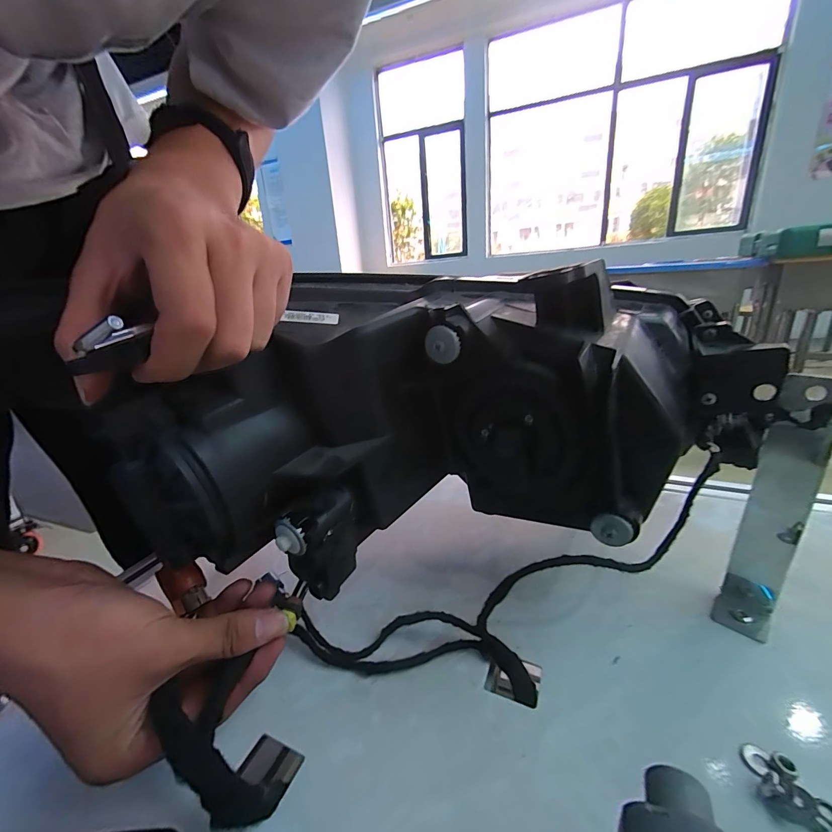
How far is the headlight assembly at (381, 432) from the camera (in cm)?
25.1
